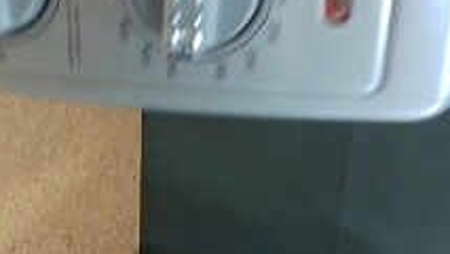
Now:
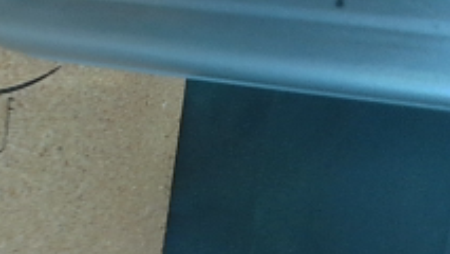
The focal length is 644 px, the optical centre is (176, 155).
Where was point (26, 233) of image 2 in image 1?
[9, 136]
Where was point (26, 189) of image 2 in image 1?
[2, 106]
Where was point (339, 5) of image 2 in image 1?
[68, 65]
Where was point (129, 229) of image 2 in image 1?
[104, 116]
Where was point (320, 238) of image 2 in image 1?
hidden
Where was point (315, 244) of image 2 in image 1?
hidden
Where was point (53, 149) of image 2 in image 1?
hidden
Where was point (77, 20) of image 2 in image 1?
out of view
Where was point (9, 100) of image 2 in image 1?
out of view
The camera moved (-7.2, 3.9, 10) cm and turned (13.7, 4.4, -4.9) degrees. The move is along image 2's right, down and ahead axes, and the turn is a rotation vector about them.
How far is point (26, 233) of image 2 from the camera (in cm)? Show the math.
Match in image 1: (9, 136)
Lens distortion: small
Without the rotation = (9, 136) rotated by (-13.7, -4.4, 4.9) degrees = (-53, 276)
Disparity in x = -53 - 26 = -79 px
Pixels from centre = -53 - 176 = -229 px
Depth = (focal length * move right - pixels from centre * move ahead) / disparity = (644 * (-7.2) - (-229) * 10) / (-79) = (-4636.8 - (-2290)) / (-79) = -2346.8 / (-79) = 29.7 cm
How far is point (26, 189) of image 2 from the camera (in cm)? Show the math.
Match in image 1: (2, 106)
Lens distortion: small
Without the rotation = (2, 106) rotated by (-13.7, -4.4, 4.9) degrees = (-56, 244)
Disparity in x = -56 - 26 = -82 px
Pixels from centre = -56 - 176 = -232 px
Depth = (focal length * move right - pixels from centre * move ahead) / disparity = (644 * (-7.2) - (-232) * 10) / (-82) = (-4636.8 - (-2320)) / (-82) = -2316.8 / (-82) = 28.3 cm
